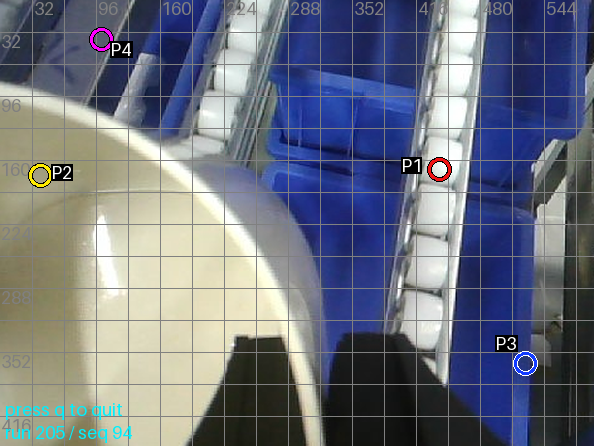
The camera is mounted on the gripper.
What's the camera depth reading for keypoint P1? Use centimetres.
39.2
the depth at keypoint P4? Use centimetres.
39.4
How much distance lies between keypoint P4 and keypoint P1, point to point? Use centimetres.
22.6
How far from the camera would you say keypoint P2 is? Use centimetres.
15.2
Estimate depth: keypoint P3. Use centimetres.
68.7
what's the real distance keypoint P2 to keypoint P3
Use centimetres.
64.1
